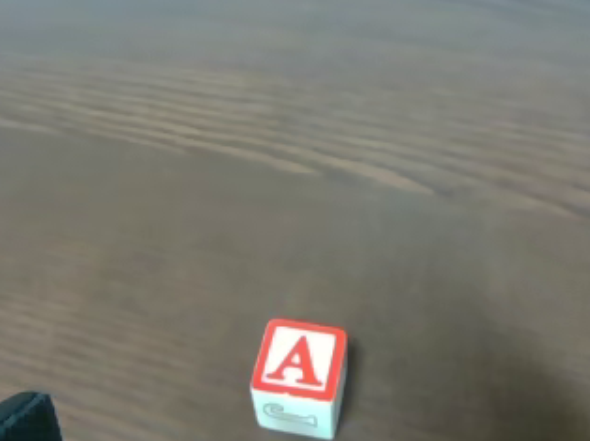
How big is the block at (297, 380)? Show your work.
Actual size ≈ 4.1 cm
Opposite edges: (289, 433), (307, 324)
Apparent size = √((307 - 289)² + (433 - 324)²) = 110 px
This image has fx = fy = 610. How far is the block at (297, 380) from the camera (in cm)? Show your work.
Depth = focal length × actual size / apparent size = 610 × 4.1 / 110 = 22.7 cm
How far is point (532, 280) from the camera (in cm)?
28.0
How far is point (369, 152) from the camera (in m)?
0.342
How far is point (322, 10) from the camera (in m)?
0.453
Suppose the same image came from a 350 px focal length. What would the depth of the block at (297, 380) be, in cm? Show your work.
Depth = focal length × actual size / apparent size = 350 × 4.1 / 110 = 13.0 cm
